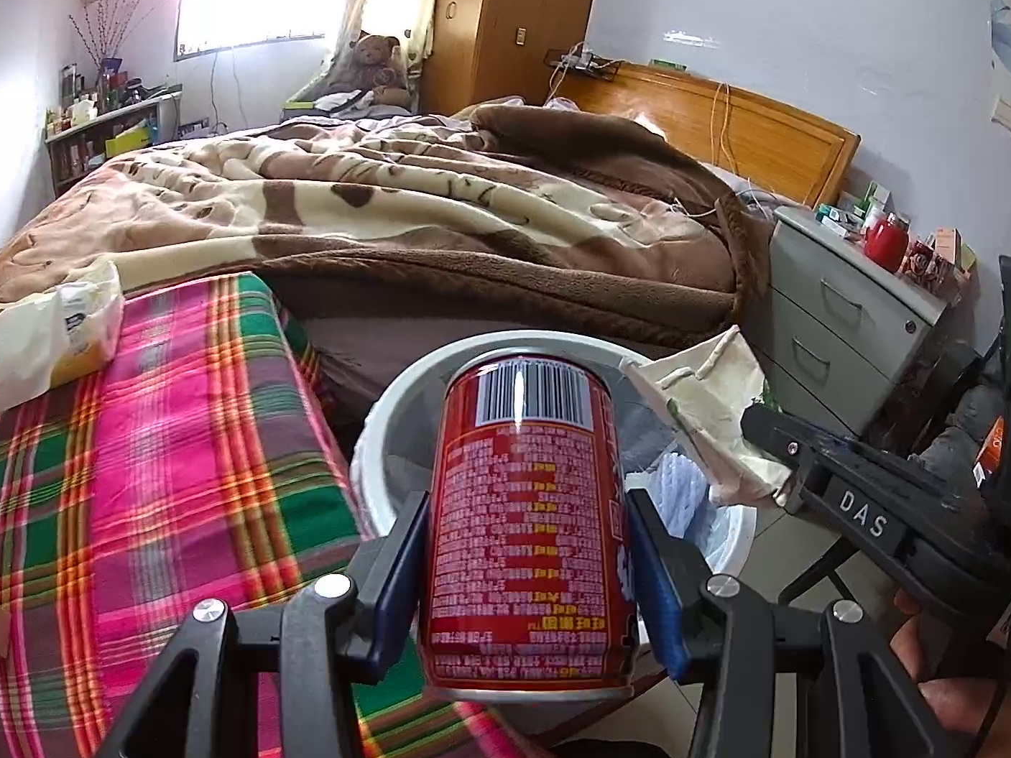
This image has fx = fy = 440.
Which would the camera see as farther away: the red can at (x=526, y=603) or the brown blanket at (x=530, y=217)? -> Between the red can at (x=526, y=603) and the brown blanket at (x=530, y=217), the more distant from the lens is the brown blanket.
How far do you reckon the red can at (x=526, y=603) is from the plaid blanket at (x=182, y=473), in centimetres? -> Measured point to point, the red can at (x=526, y=603) and the plaid blanket at (x=182, y=473) are 23.0 centimetres apart.
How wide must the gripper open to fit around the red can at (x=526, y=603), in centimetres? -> To grasp the red can at (x=526, y=603), the gripper must open about 4.3 centimetres.
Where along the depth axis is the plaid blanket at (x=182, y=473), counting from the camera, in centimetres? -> The depth of the plaid blanket at (x=182, y=473) is 19.4 centimetres.
